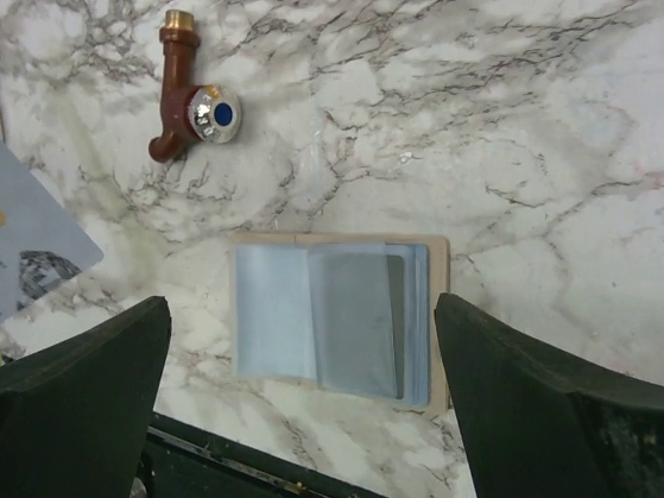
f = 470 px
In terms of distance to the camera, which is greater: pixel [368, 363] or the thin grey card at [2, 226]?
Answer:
Pixel [368, 363].
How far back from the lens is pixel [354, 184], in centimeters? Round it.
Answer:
29 cm.
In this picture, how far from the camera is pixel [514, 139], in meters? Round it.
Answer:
0.24 m.
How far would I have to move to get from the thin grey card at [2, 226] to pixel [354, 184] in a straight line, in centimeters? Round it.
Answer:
19 cm.
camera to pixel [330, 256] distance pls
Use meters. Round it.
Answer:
0.29 m.
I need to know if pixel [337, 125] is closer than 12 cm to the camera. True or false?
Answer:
False.
